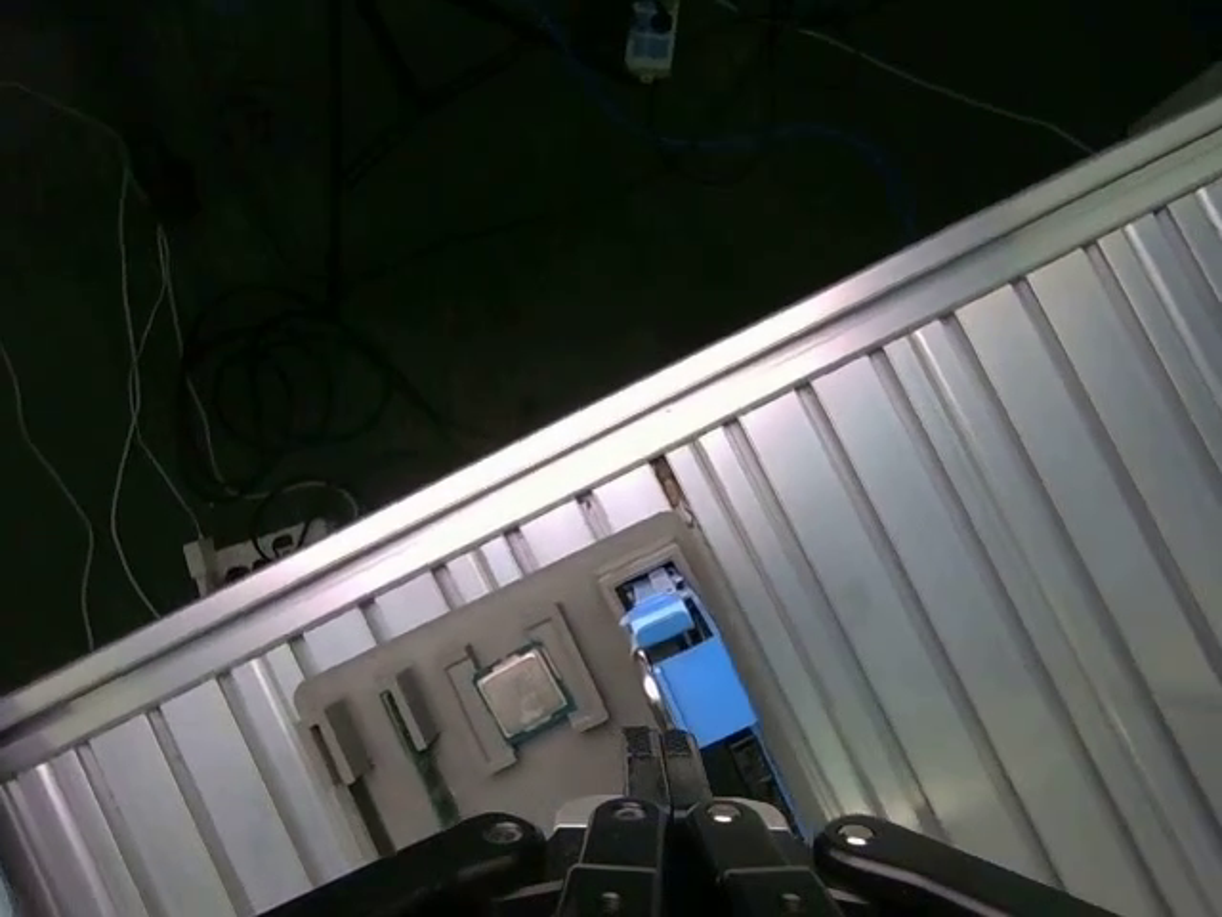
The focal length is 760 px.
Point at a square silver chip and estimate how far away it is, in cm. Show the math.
Location: (520, 688)
Edge pixels: (503, 659), (541, 725)
Span in the image = √((541 - 503)² + (725 - 659)²) = 76 px
Real span ≈ 3.5 cm
Depth = focal length × real span / span in the image = 760 × 3.5 / 76 = 35.0 cm
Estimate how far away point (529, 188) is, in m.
1.22
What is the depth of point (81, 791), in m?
0.37
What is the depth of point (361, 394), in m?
1.22
